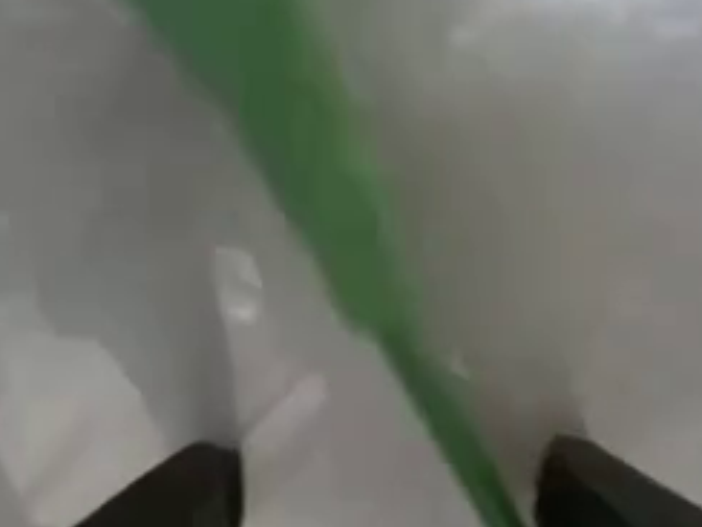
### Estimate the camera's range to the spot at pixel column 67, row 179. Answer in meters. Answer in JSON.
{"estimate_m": 0.093}

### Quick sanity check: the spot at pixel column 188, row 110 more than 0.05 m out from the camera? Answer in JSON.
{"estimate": true}

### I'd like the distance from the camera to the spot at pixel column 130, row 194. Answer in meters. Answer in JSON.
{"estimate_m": 0.095}

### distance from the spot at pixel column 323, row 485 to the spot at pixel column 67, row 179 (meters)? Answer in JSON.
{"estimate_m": 0.045}

